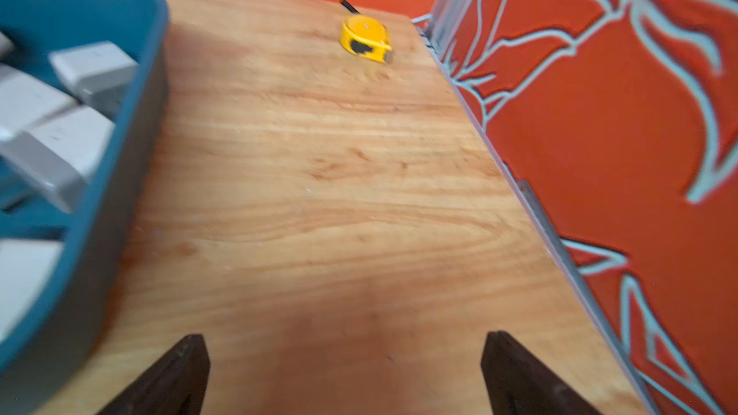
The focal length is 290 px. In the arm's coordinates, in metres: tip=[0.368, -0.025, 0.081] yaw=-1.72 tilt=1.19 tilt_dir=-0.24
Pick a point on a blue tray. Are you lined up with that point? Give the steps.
Blue tray: at (133, 117)
Going straight down, the gripper lands at: (314, 385)
Offset right in the picture ≈ -0.101 m
Offset up in the picture ≈ 0.085 m
Picture right, in the arm's axes = (cos(yaw), sin(yaw)) = (cos(-1.72), sin(-1.72)) = (-0.149, -0.989)
Picture up, in the arm's axes = (-sin(yaw), cos(yaw)) = (0.989, -0.149)
Move = offset right * picture right + offset up * picture up = -0.101 * (-0.149, -0.989) + 0.085 * (0.989, -0.149) = (0.099, 0.087) m
New position = tip + move = (0.368, -0.025) + (0.099, 0.087) = (0.467, 0.062) m
Distance to move = sqrt(0.099^2 + 0.087^2) = 0.132 m
Lined up (within 0.02 m)? 0.132 >= 0.02, so no
